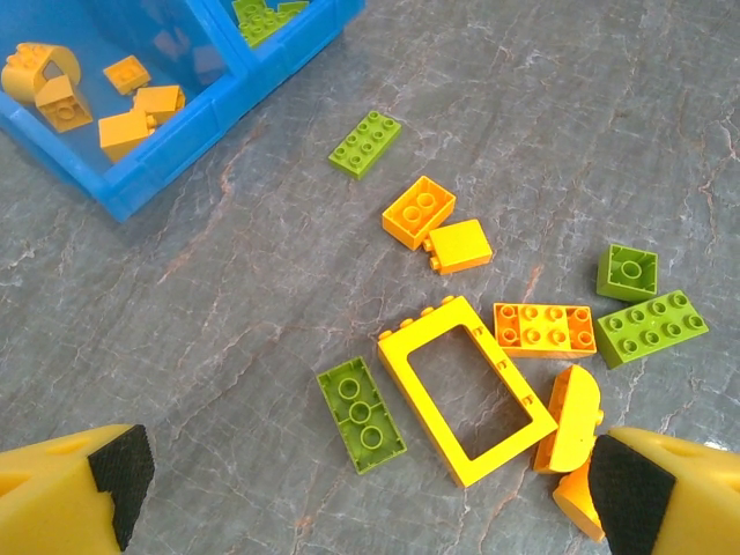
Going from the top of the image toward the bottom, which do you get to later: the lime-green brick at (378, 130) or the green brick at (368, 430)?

the green brick

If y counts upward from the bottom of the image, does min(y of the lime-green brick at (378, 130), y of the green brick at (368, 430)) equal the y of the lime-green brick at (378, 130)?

no

